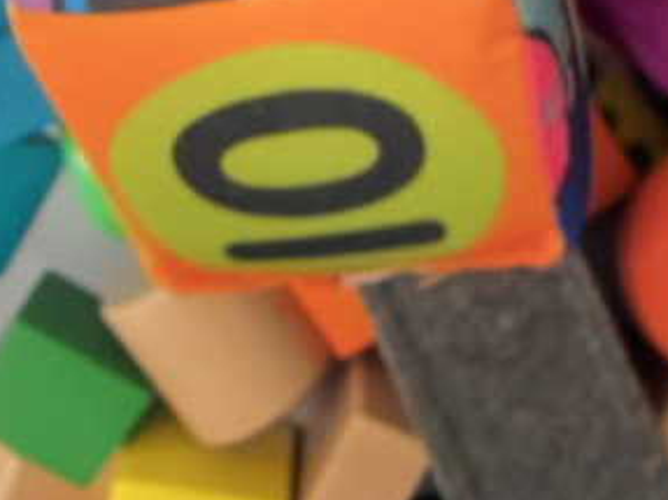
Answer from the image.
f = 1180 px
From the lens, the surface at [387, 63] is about 171 millimeters away.
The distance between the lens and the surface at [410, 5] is 164 millimeters.
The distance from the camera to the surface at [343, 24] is 167 millimeters.
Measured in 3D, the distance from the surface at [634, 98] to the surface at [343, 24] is 153 millimeters.
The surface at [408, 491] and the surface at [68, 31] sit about 173 millimeters from each other.
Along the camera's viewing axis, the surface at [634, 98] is 300 millimeters out.
